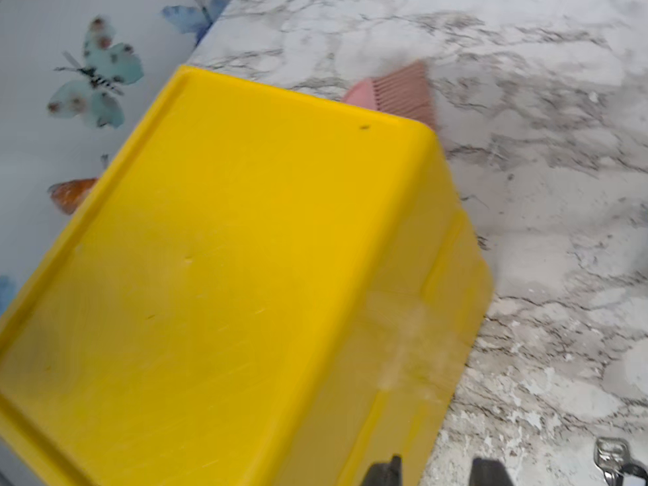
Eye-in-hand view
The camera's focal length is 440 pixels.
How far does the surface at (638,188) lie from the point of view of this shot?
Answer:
347 millimeters.
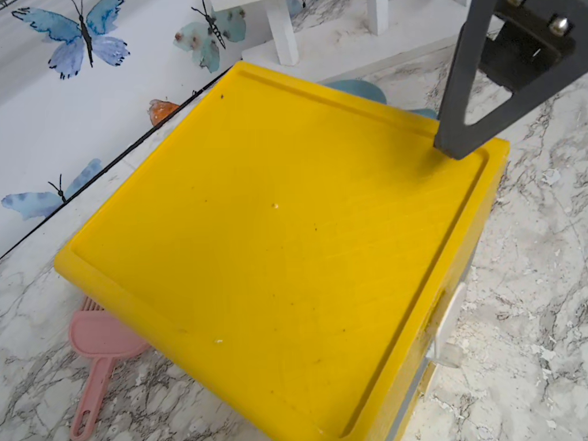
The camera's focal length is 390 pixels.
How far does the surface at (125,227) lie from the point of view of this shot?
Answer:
237 millimeters.
